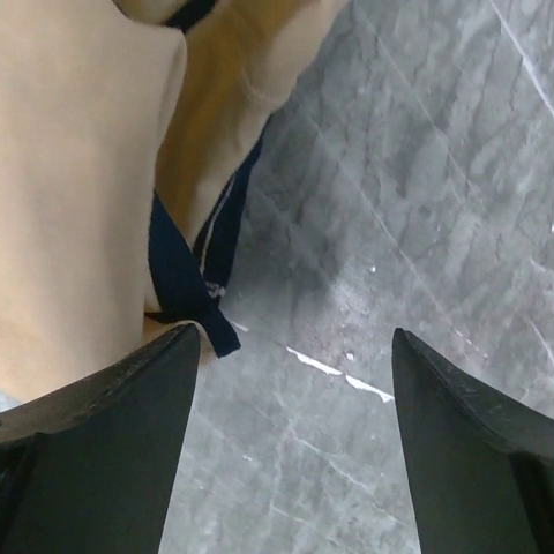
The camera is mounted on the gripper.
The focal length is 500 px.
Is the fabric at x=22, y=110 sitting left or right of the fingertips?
Left, I think.
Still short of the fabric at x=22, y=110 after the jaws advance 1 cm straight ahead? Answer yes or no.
Yes
